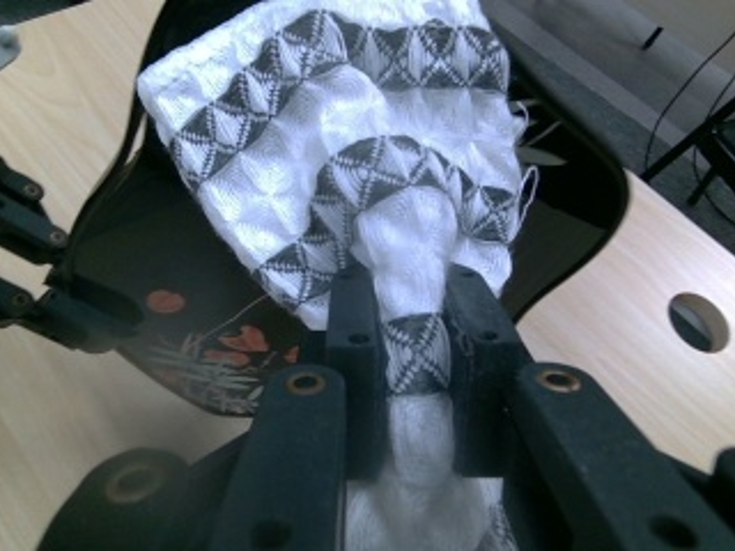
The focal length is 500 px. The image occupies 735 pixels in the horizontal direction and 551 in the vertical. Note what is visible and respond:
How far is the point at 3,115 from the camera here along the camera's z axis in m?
0.368

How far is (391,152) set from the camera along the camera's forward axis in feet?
0.308

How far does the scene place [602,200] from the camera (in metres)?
0.161

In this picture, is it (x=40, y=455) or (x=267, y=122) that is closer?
(x=267, y=122)

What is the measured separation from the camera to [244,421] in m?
0.297

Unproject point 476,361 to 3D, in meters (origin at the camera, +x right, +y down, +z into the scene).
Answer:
(0.016, 0.013, 0.075)

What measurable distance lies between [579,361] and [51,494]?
1.100 ft

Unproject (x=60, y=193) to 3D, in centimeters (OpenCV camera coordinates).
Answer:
(-21.6, -5.7, 34.6)

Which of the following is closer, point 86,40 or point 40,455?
point 40,455

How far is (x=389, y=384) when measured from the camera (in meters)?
0.085

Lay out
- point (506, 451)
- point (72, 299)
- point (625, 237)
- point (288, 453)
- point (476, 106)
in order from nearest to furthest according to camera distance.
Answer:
point (288, 453) < point (506, 451) < point (476, 106) < point (72, 299) < point (625, 237)

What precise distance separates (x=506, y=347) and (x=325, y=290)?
35 millimetres

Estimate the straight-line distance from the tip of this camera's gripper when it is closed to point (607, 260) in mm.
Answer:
343

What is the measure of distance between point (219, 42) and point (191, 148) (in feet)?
0.067

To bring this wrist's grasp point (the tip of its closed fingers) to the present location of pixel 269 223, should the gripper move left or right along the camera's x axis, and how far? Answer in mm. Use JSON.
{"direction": "left", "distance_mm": 26}

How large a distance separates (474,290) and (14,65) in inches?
18.13

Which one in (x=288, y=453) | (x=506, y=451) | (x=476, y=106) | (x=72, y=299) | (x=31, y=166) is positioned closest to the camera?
(x=288, y=453)

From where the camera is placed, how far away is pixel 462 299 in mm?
87

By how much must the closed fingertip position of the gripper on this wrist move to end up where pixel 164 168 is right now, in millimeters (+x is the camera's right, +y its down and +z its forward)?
(-69, -39, 39)

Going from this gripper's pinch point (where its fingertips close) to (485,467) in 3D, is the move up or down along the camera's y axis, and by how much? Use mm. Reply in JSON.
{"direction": "down", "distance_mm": 24}

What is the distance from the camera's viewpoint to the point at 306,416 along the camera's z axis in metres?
0.062

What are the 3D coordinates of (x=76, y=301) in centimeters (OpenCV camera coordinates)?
(-11.7, 1.1, 19.9)

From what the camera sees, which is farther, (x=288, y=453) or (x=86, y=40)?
(x=86, y=40)

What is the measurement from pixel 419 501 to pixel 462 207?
0.187ft

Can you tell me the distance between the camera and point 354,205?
0.092 m

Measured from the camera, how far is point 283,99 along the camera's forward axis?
0.096 meters

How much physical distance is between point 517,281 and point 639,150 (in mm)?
1465
